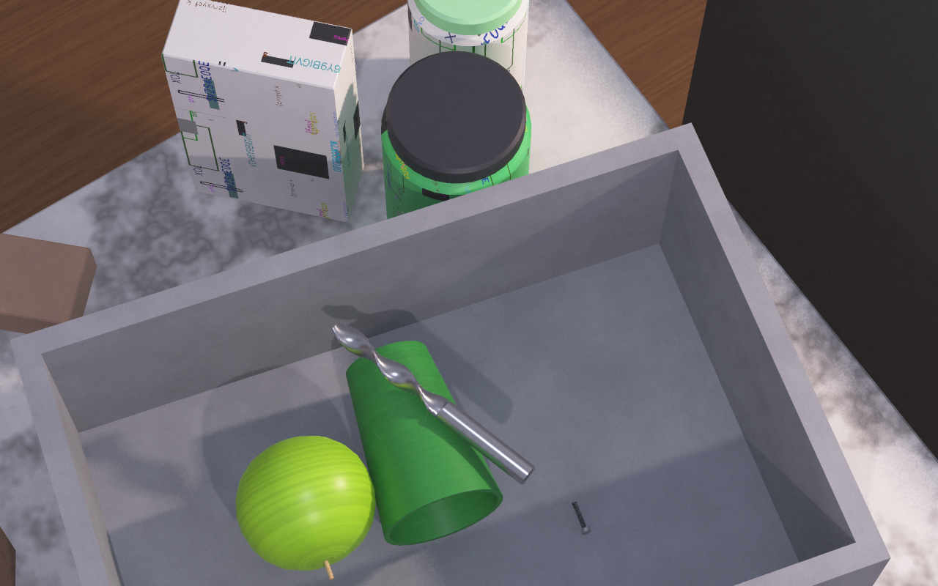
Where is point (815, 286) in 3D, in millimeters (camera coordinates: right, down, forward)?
(285, -6, 1714)

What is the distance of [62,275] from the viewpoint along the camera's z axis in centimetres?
119.4

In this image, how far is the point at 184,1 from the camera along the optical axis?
3.655 feet

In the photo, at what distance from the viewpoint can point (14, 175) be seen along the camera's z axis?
7.298 ft

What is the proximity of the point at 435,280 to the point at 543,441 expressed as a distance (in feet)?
0.361

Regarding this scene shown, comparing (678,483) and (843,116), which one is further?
(843,116)

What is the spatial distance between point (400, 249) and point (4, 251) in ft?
0.808

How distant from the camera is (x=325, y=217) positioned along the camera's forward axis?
1.238 metres

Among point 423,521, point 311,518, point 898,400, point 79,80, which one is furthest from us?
point 79,80

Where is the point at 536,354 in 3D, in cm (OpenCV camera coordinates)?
(3.9, 3.5, 120.1)

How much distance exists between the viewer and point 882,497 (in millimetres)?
1170

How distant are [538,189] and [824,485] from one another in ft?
0.712

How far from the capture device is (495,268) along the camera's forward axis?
1.179 metres

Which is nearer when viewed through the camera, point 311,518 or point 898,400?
point 311,518

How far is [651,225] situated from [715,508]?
6.59 inches

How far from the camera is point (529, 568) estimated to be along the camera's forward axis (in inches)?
45.21

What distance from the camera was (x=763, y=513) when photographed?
3.812 feet

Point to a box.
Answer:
(266, 107)
